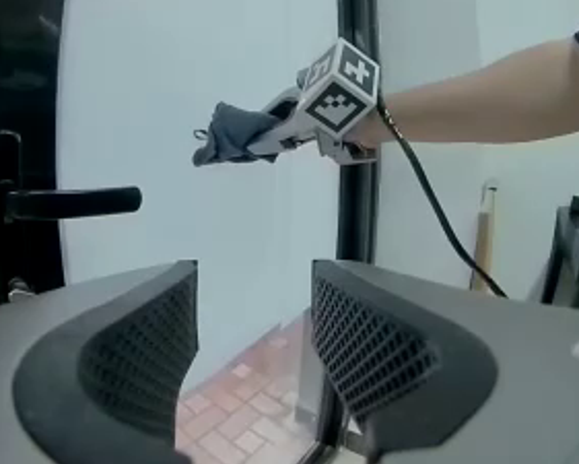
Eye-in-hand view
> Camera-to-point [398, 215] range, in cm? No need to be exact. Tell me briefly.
88 cm.
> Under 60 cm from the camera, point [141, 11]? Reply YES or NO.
YES
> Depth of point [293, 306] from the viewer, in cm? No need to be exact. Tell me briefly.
About 75 cm from the camera.
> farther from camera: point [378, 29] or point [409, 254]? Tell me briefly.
I'd go with point [409, 254].
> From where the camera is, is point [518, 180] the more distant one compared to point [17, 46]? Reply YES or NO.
YES
